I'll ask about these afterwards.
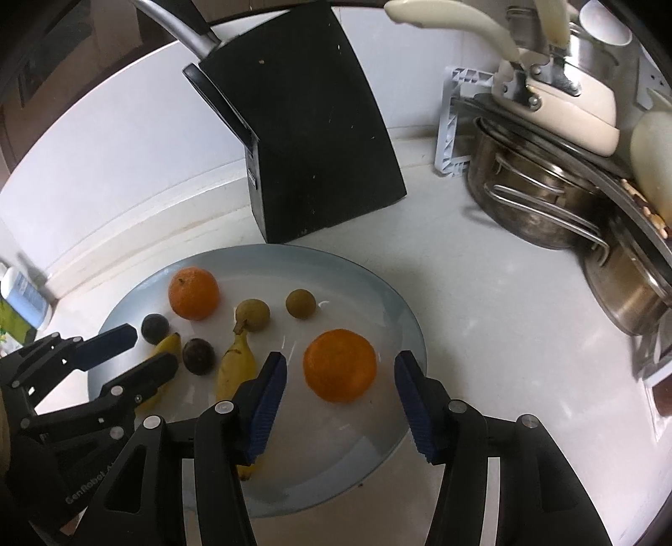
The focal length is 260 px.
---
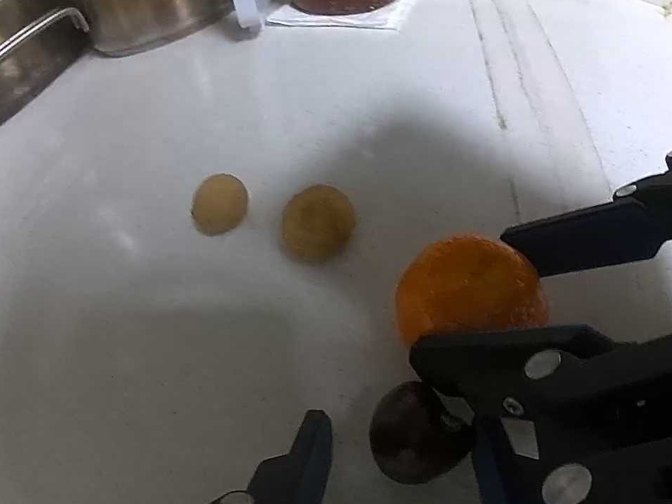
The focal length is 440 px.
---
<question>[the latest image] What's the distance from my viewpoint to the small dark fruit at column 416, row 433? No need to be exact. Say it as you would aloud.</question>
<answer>Eleven centimetres</answer>
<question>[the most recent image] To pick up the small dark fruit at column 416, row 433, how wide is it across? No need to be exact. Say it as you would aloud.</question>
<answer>Three centimetres</answer>
